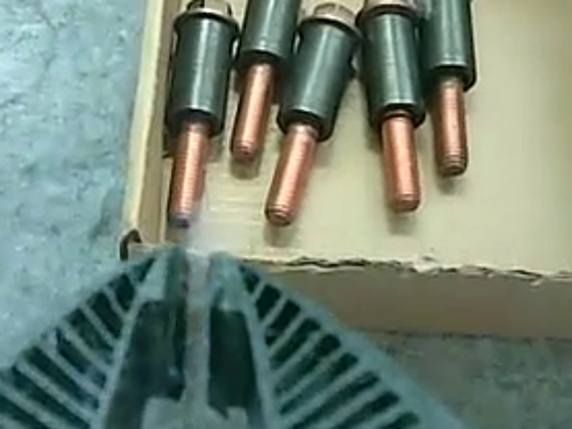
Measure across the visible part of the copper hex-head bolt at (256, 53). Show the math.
Physical size ≈ 1.6 cm
Edge pixels: (238, 50), (289, 59)
Size in the image = √((289 - 238)² + (59 - 50)²) = 52 px
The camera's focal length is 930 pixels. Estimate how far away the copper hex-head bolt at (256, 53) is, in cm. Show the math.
Distance = focal length × physical size / size in the image = 930 × 1.6 / 52 = 28.6 cm
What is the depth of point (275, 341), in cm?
11.1
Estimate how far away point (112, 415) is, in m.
0.10
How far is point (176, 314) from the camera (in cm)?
11.7
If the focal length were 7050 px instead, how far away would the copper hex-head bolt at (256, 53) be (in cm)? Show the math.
Distance = focal length × physical size / size in the image = 7050 × 1.6 / 52 = 216.9 cm
